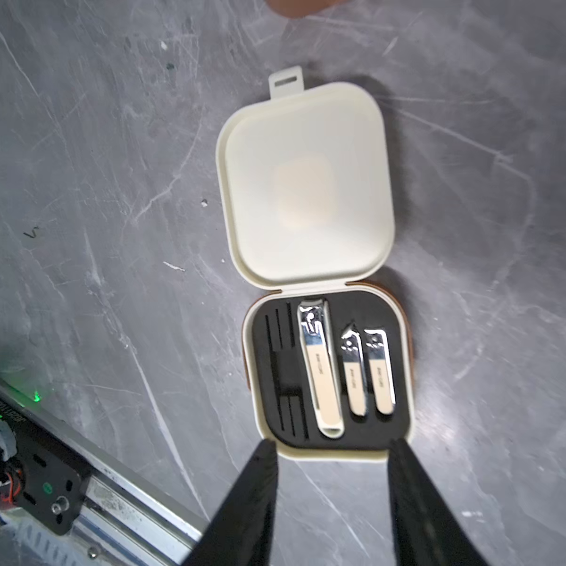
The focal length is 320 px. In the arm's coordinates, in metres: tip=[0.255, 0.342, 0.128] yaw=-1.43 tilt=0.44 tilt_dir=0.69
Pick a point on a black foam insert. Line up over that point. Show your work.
Black foam insert: at (283, 373)
Spot straight below the gripper: (356, 350)
Offset right in the picture ~ -0.050 m
Offset up in the picture ~ -0.020 m
Picture right, in the arm's axes = (cos(yaw), sin(yaw)) = (cos(-1.43), sin(-1.43)) = (0.140, -0.990)
Picture up, in the arm's axes = (-sin(yaw), cos(yaw)) = (0.990, 0.140)
Move = offset right * picture right + offset up * picture up = -0.050 * (0.140, -0.990) + (-0.020) * (0.990, 0.140) = (-0.027, 0.047) m
Target = tip + move = (0.255, 0.342) + (-0.027, 0.047) = (0.228, 0.389) m
Length of the move = sqrt((-0.027)**2 + 0.047**2) = 0.054 m
Lined up already (within 0.02 m)? 0.054 >= 0.02, so no
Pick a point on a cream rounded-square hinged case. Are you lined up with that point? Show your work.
Cream rounded-square hinged case: at (306, 196)
Spot straight below the gripper: (356, 350)
Offset right in the picture ~ -0.035 m
Offset up in the picture ~ 0.090 m
Picture right, in the arm's axes = (cos(yaw), sin(yaw)) = (cos(-1.43), sin(-1.43)) = (0.140, -0.990)
Picture up, in the arm's axes = (-sin(yaw), cos(yaw)) = (0.990, 0.140)
Move = offset right * picture right + offset up * picture up = -0.035 * (0.140, -0.990) + 0.090 * (0.990, 0.140) = (0.084, 0.047) m
Target = tip + move = (0.255, 0.342) + (0.084, 0.047) = (0.339, 0.389) m
Length of the move = sqrt(0.084**2 + 0.047**2) = 0.096 m
Lined up (within 0.02 m)? 0.096 >= 0.02, so no
